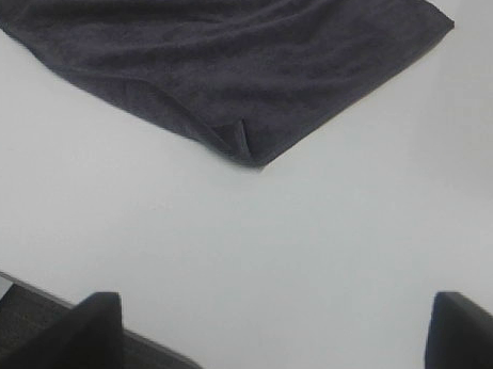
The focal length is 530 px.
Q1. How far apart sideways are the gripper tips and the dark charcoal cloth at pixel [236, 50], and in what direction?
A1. left 2.8 centimeters

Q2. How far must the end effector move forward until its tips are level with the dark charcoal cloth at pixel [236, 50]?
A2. 41.7 centimeters

